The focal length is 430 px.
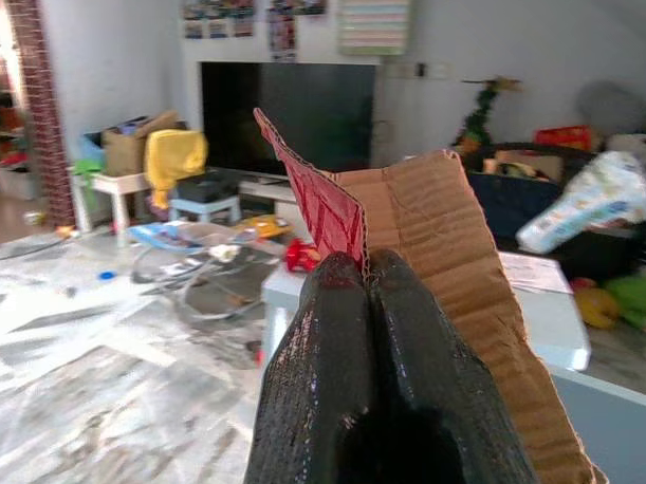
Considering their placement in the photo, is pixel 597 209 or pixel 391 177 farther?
pixel 597 209

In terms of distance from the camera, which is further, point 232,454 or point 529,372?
point 232,454

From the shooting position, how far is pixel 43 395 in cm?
126.4

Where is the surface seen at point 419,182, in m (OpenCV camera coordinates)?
(0.034, -0.022, 0.154)

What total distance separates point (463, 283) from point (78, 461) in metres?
1.26

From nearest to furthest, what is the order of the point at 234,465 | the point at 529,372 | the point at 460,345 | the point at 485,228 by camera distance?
the point at 460,345 → the point at 529,372 → the point at 485,228 → the point at 234,465

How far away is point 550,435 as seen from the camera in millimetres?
103

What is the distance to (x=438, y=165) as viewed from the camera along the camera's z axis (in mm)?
155

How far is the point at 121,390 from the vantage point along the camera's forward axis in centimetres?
129.6

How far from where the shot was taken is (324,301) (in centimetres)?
7.1

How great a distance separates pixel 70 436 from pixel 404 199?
4.324ft

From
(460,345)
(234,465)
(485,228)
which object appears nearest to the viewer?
(460,345)

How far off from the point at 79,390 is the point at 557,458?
4.860ft

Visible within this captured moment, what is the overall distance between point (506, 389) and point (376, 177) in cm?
8.9

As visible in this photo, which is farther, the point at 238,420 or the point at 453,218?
the point at 238,420

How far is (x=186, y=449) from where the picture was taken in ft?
3.66

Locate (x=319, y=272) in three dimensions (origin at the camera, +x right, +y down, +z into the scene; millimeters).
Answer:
(-1, 6, 85)

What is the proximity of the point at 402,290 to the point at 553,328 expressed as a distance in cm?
97.1

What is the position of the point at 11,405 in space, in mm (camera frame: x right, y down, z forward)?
(-896, 469, 1227)

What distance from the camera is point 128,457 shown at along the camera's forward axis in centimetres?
108.7

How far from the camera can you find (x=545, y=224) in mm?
1416

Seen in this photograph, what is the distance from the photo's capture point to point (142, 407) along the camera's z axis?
1239 millimetres

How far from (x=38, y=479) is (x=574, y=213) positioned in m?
1.65
